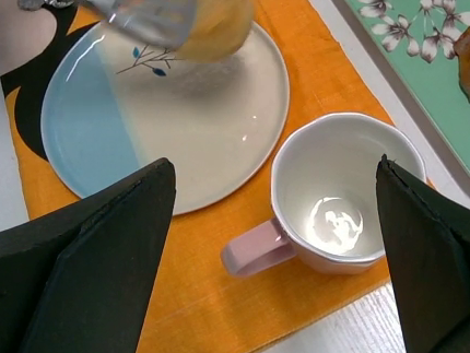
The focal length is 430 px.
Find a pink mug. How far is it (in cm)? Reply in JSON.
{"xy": [326, 224], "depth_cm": 31.0}
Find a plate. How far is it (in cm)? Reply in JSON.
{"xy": [126, 105], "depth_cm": 36.5}
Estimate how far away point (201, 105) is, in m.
0.36
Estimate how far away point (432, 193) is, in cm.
11.1
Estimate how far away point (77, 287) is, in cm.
7.8
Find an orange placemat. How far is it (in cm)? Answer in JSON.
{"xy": [209, 317], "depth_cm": 29.2}
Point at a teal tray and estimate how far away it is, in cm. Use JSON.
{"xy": [413, 1], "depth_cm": 41.3}
